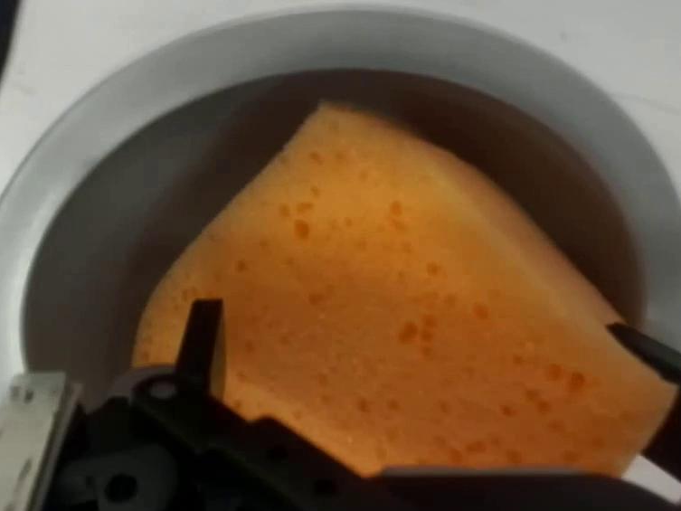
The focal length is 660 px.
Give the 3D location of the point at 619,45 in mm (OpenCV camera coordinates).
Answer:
(51, -39, 128)

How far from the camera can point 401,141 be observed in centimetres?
13.4

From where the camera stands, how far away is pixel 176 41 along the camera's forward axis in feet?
0.397

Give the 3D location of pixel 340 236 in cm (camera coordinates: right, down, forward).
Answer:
(0.0, -0.4, 13.9)

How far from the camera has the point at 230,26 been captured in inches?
4.72

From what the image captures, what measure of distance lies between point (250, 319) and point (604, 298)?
8.1 centimetres

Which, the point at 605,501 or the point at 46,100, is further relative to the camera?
the point at 46,100

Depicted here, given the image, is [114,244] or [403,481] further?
[114,244]

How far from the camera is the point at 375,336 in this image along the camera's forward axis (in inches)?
5.54

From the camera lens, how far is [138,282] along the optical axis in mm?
153

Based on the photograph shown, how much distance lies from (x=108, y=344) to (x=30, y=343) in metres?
0.018

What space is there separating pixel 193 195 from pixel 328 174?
30 millimetres

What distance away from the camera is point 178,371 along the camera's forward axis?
0.121 meters

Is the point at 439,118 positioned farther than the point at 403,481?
Yes

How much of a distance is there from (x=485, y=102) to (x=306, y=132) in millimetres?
36

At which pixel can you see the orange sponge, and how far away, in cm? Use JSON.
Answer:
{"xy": [396, 288], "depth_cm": 13.8}

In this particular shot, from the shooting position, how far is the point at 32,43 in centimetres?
11.9

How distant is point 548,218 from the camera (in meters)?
0.148
